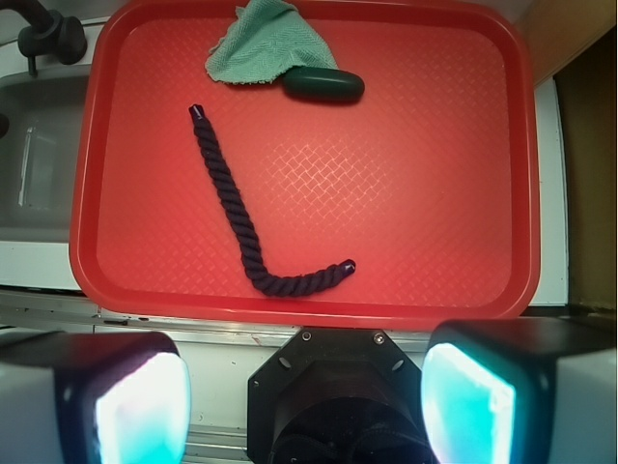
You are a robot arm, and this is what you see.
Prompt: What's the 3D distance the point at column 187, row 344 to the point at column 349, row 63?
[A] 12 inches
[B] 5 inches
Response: A

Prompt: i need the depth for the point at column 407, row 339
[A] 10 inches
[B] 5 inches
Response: A

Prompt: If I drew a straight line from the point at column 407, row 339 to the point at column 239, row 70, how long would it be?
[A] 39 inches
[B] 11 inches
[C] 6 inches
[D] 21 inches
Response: B

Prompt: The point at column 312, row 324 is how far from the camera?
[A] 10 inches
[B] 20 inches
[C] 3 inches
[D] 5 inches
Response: A

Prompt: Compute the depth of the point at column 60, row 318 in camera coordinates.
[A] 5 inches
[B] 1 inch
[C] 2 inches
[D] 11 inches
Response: D

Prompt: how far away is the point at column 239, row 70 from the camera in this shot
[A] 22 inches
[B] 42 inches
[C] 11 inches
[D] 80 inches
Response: C

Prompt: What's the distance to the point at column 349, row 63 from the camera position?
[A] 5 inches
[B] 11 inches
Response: B

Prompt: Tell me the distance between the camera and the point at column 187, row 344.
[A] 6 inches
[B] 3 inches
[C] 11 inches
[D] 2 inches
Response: C

